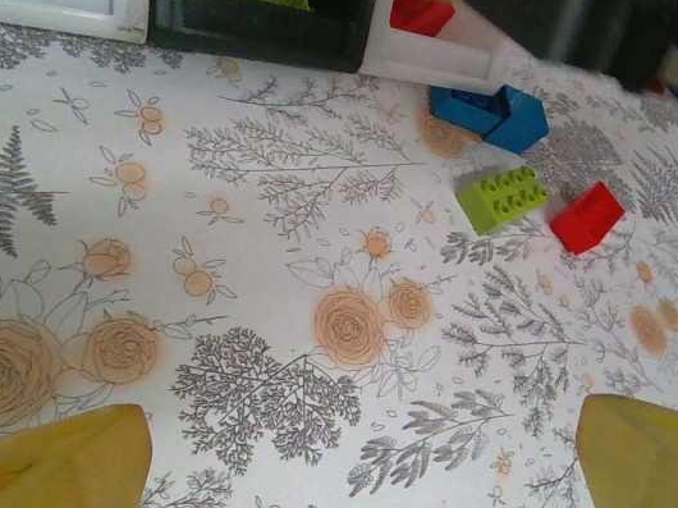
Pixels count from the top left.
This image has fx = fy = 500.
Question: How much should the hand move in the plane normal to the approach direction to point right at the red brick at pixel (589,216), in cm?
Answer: Right by 17.1 cm; down by 7.1 cm

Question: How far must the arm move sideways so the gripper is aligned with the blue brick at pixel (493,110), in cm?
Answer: Right by 9.9 cm

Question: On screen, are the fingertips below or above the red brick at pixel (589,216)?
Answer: Below

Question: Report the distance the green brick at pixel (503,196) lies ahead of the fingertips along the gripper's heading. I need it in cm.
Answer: 24.0 cm

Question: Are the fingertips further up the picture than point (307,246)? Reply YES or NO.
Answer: NO

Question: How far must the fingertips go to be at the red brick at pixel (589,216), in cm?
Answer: 32.6 cm

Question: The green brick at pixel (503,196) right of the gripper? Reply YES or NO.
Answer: YES

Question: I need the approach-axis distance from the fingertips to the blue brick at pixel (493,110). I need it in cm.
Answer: 29.8 cm

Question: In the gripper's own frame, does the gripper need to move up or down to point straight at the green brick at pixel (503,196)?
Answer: Down

